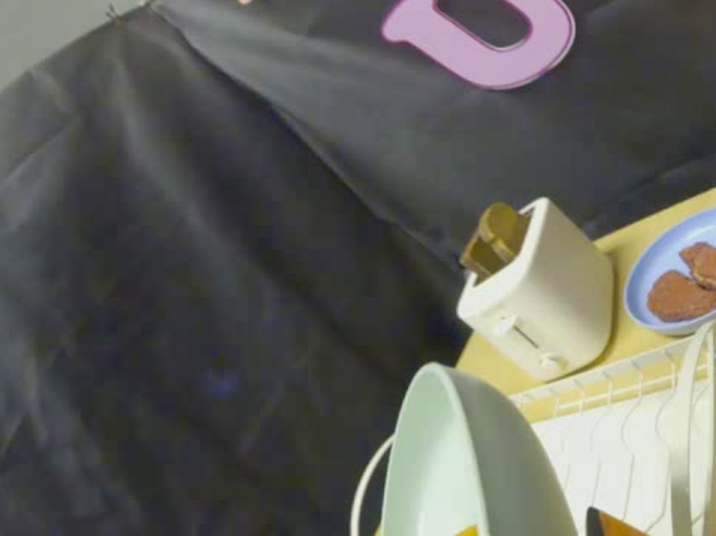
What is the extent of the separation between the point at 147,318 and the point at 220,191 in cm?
31.2

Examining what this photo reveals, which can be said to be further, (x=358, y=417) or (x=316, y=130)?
(x=316, y=130)

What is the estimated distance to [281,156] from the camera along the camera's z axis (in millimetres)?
1055

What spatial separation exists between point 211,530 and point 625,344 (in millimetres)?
773

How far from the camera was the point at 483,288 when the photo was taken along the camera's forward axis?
605 mm

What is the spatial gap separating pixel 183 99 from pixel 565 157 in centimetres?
84.5

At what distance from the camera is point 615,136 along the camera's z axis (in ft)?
2.592

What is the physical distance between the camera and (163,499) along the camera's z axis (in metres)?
0.727

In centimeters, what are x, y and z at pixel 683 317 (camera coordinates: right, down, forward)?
(35.0, 5.7, 44.4)

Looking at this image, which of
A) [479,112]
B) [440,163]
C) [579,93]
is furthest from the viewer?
[440,163]

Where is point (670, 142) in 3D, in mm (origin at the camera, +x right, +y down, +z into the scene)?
(530, -283, 727)

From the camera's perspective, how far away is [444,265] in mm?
1140

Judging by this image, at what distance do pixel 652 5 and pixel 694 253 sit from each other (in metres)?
0.474

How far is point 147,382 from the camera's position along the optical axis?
79.6 centimetres

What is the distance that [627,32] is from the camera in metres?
0.631

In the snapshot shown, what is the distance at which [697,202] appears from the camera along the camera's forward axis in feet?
2.032

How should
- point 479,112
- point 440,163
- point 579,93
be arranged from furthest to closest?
point 440,163
point 479,112
point 579,93

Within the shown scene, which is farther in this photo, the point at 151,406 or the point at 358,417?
the point at 358,417

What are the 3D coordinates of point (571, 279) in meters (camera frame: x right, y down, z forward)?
(0.250, 0.014, 0.539)

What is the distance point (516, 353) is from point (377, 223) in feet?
1.943

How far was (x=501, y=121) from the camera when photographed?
911 mm

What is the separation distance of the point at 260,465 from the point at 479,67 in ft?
3.009

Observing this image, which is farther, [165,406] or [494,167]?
[494,167]
